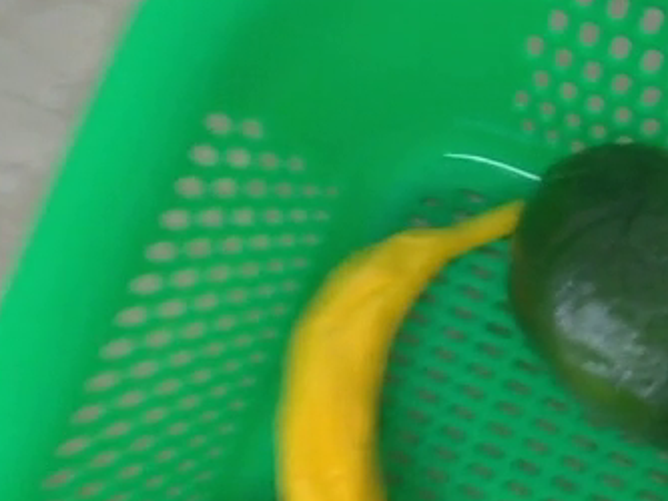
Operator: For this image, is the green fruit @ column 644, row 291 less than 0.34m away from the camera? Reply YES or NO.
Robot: YES
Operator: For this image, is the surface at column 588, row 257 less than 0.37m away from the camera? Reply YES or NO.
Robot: YES
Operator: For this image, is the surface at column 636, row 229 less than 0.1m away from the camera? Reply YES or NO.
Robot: NO
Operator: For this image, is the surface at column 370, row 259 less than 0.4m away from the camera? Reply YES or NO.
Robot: YES
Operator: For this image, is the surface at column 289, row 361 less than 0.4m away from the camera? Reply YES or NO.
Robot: YES
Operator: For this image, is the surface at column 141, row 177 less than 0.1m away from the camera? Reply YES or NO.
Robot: NO
